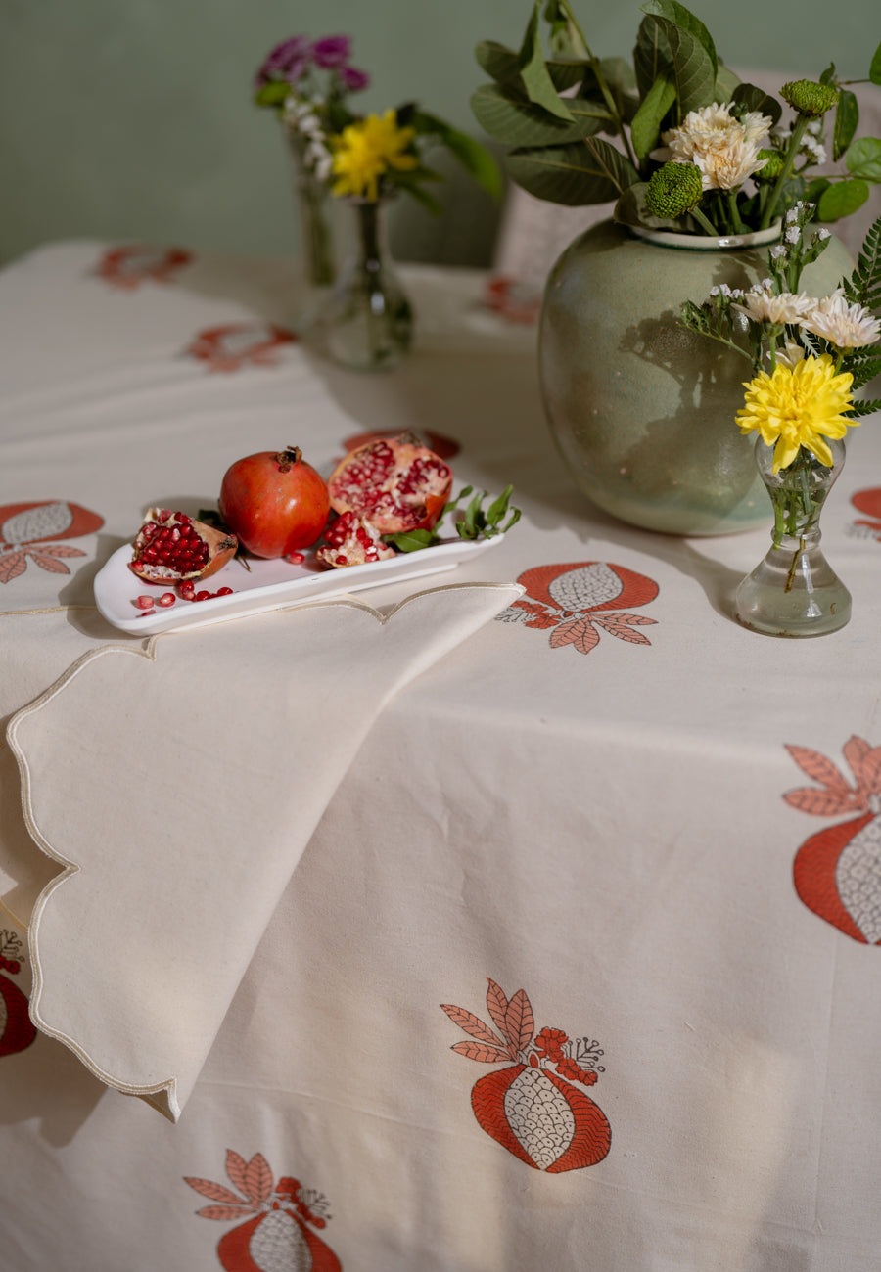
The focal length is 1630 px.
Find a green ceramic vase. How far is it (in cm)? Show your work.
Position in the image: (656, 377)
Edges: (648, 232), (666, 532)
Size in the image = sqrt((666 - 648)**2 + (532 - 232)**2) = 301 px
Real size ~ 19.8 cm
Distance = focal length * real size / size in the image = 1630 * 19.8 / 301 = 107.2 cm
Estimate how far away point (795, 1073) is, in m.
0.959
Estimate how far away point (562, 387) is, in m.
1.107
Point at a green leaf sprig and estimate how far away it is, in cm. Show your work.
Position in the image: (465, 522)
Edges: (384, 542), (518, 508)
Size in the image = sqrt((518 - 384)**2 + (542 - 508)**2) = 138 px
Real size ~ 9.3 cm
Distance = focal length * real size / size in the image = 1630 * 9.3 / 138 = 109.8 cm
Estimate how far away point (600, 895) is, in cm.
96.1
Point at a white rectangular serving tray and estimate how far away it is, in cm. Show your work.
Position in the image: (262, 584)
Edges: (98, 607), (499, 542)
Size in the image = sqrt((499 - 98)**2 + (607 - 542)**2) = 406 px
Real size ~ 26.1 cm
Distance = focal length * real size / size in the image = 1630 * 26.1 / 406 = 104.8 cm
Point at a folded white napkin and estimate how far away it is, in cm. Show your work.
Position in the image: (199, 813)
Edges: (50, 1034), (337, 603)
Size in the image = sqrt((337 - 50)**2 + (1034 - 603)**2) = 518 px
Real size ~ 31.5 cm
Distance = focal length * real size / size in the image = 1630 * 31.5 / 518 = 99.1 cm
